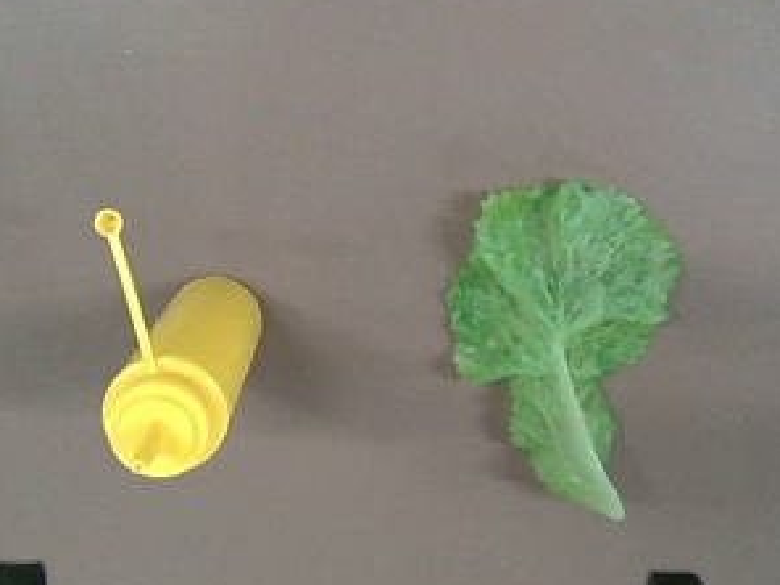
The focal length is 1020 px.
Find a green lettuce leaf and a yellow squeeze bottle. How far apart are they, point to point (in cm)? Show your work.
Green lettuce leaf: at (565, 283), depth ≈ 51.2 cm
Yellow squeeze bottle: at (167, 409), depth ≈ 37.3 cm
Offset in the image plane ≈ 16.9 cm
Depth offset = 51.2 − 37.3 = 13.9 cm
Total distance = √(offset in the image plane² + depth offset²) = √(16.9² + 13.9²) = 21.9 cm
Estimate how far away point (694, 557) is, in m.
0.56
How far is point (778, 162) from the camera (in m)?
0.53
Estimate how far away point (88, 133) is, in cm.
50.5
